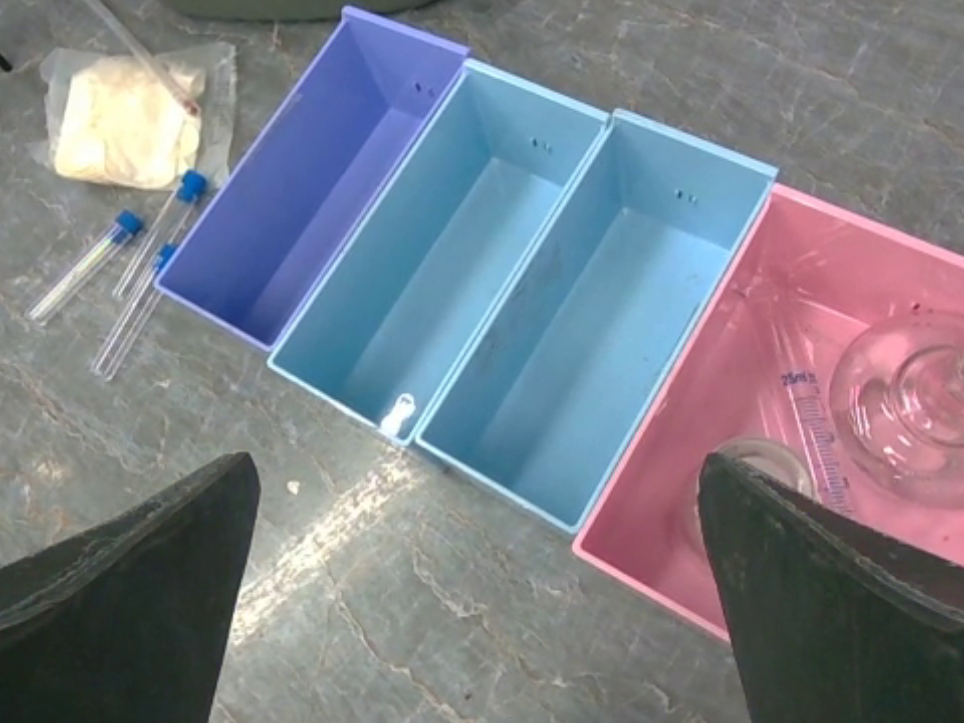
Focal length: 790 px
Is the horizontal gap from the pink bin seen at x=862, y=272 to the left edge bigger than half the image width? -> yes
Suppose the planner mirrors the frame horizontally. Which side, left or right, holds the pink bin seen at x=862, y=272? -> left
